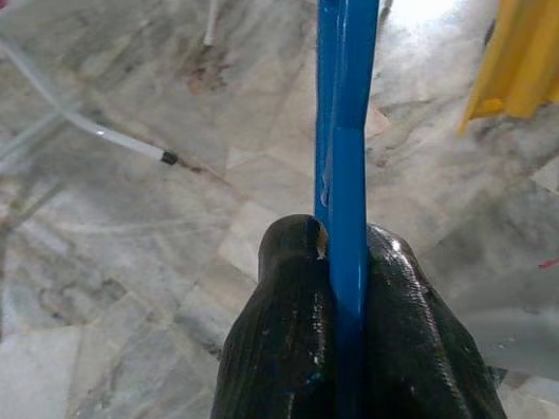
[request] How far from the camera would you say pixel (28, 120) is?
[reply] 1014 millimetres
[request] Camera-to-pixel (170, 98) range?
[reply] 1062 millimetres
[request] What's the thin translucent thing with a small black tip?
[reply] a clear tube
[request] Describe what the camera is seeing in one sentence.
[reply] A black two-fingered gripper holds a long blue plastic-looking piece above a grey and beige marbled tile floor, with a clear thin tube at left and part of a yellow object at upper right.
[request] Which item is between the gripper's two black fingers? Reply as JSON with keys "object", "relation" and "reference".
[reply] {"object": "long blue piece", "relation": "between", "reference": "black gripper fingers"}
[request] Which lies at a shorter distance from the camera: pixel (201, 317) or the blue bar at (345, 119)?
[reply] The blue bar at (345, 119)
